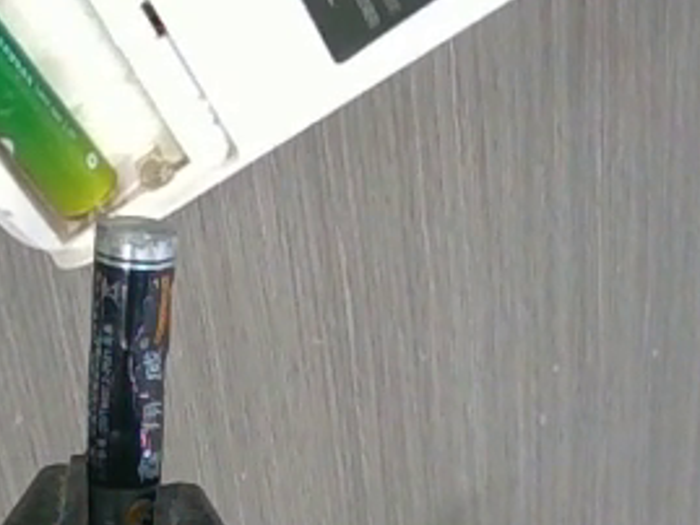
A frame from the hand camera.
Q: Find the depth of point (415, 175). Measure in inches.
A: 15.8 inches.
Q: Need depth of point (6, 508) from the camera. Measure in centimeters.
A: 33.6 centimeters.
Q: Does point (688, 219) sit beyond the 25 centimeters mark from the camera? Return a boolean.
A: True
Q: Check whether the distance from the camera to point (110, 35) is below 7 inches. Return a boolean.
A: True
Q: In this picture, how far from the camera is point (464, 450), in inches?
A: 17.8 inches.
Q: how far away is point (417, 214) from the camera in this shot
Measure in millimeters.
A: 406 millimeters.
